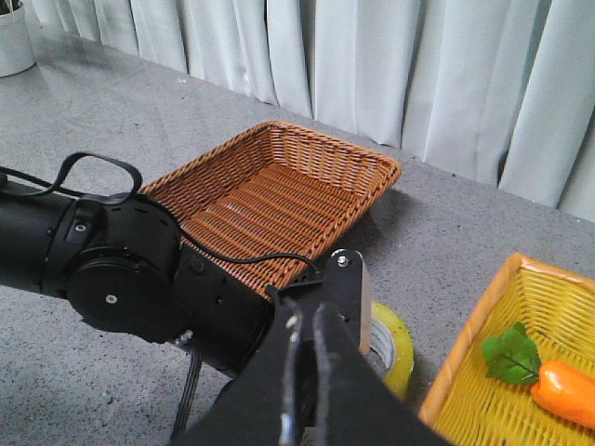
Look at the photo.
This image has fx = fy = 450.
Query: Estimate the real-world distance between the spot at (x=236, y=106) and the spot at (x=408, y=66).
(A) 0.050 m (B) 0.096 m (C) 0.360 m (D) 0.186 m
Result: (C)
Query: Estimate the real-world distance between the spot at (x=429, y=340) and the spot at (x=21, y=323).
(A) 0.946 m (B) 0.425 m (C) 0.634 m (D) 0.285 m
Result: (B)
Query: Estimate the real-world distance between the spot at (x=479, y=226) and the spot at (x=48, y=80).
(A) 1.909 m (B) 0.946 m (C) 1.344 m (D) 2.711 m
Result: (B)
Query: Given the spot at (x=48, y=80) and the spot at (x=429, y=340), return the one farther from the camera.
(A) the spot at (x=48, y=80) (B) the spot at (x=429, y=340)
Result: (A)
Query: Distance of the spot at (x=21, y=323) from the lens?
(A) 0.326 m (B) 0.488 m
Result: (B)
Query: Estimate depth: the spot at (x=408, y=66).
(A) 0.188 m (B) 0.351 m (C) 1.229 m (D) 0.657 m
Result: (D)
